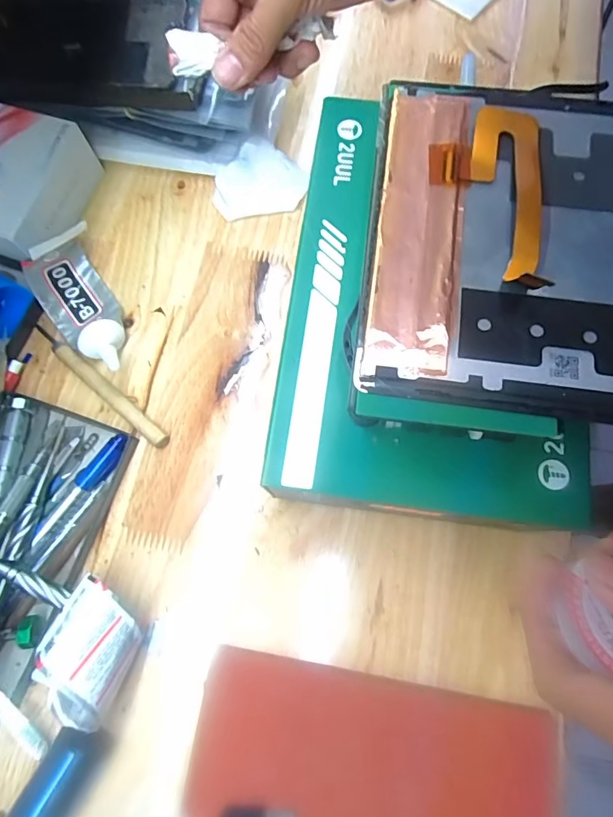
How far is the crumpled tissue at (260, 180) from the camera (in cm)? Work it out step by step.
Edges: (214, 180), (308, 180)
Physical size ~ 7.1 cm
Apparent size = 308 - 214 = 94 px
Focal length ~ 460 px
Depth = focal length * physical size / apparent size = 460 * 7.1 / 94 = 34.7 cm
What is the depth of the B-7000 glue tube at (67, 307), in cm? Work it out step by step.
Edges: (50, 243), (118, 370)
Physical size ~ 10.1 cm
Apparent size = sqrt((118 - 50)**2 + (370 - 243)**2) = 144 px
Depth = focal length * physical size / apparent size = 460 * 10.1 / 144 = 32.3 cm
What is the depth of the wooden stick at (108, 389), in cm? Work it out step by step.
Edges: (35, 327), (167, 445)
Physical size ~ 12.0 cm
Apparent size = sqrt((167 - 35)**2 + (445 - 327)**2) = 177 px
Depth = focal length * physical size / apparent size = 460 * 12.0 / 177 = 31.2 cm
